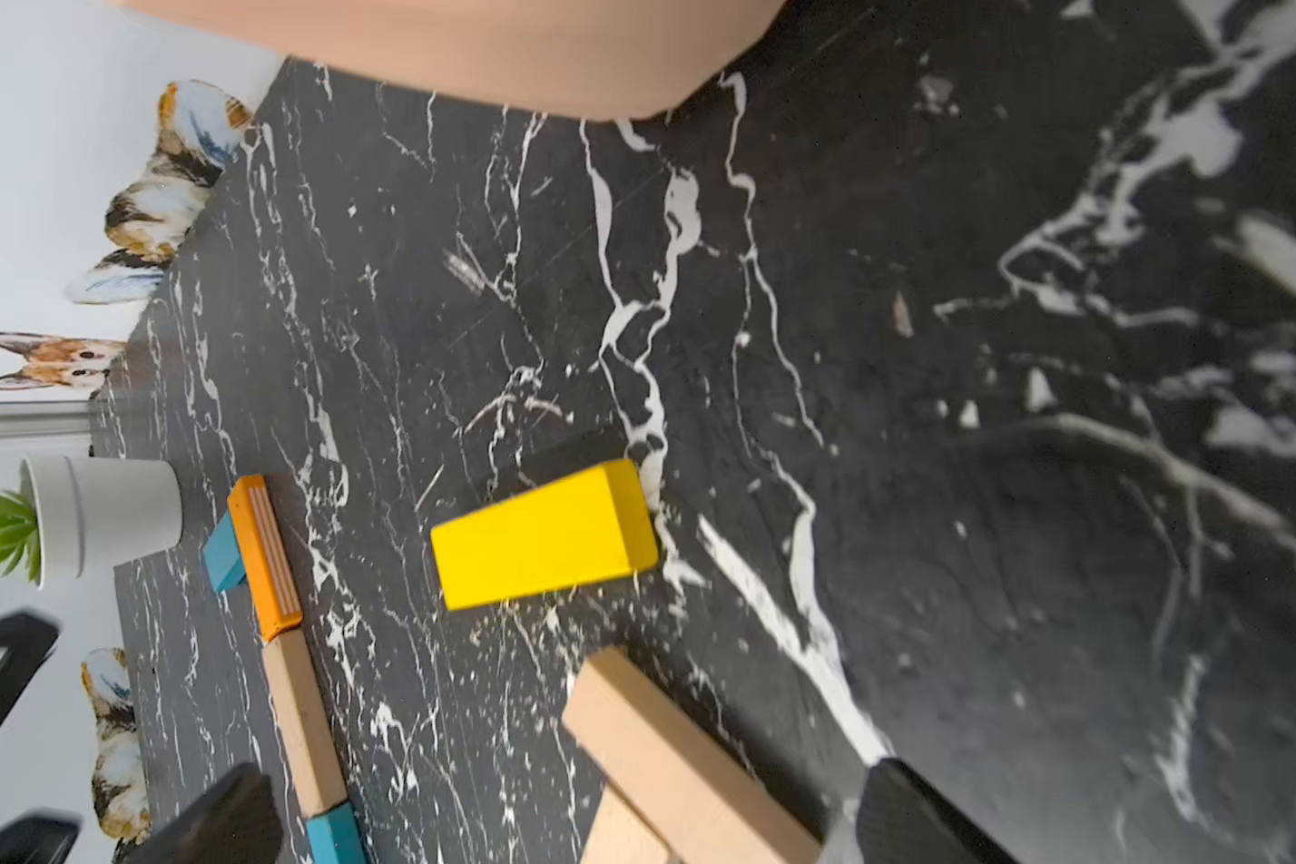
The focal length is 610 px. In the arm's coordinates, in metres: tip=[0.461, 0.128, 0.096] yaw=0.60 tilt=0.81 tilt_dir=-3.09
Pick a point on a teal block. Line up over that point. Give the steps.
Teal block: pixel (332, 830)
Going straight down, the gripper lands at: (792, 636)
Offset right in the picture ≈ -0.232 m
Offset up in the picture ≈ -0.155 m
Picture right, in the arm's axes = (cos(yaw), sin(yaw)) = (cos(0.60), sin(0.60)) = (0.825, 0.565)
Picture up, in the arm's axes = (-sin(yaw), cos(yaw)) = (-0.565, 0.825)
Move = offset right × picture right + offset up × picture up = -0.232 × (0.825, 0.565) + (-0.155) × (-0.565, 0.825) = (-0.104, -0.259) m
Target = tip + move = (0.461, 0.128) + (-0.104, -0.259) = (0.357, -0.131) m
Distance to move = √((-0.104)² + (-0.259)²) = 0.279 m
Lined up already (within 0.02 m)? 0.279 ≥ 0.02, so no
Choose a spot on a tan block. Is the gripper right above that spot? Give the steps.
Tan block: pixel (707, 808)
Going straight down, the gripper lands at: (792, 636)
Offset right in the picture ≈ -0.016 m
Offset up in the picture ≈ -0.044 m
Picture right, in the arm's axes = (cos(yaw), sin(yaw)) = (cos(0.60), sin(0.60)) = (0.825, 0.565)
Picture up, in the arm's axes = (-sin(yaw), cos(yaw)) = (-0.565, 0.825)
Move = offset right × picture right + offset up × picture up = -0.016 × (0.825, 0.565) + (-0.044) × (-0.565, 0.825) = (0.012, -0.045) m
Target = tip + move = (0.461, 0.128) + (0.012, -0.045) = (0.473, 0.083) m
Distance to move = √(0.012² + (-0.045)²) = 0.047 m
Lined up (within 0.02 m)? 0.047 ≥ 0.02, so no
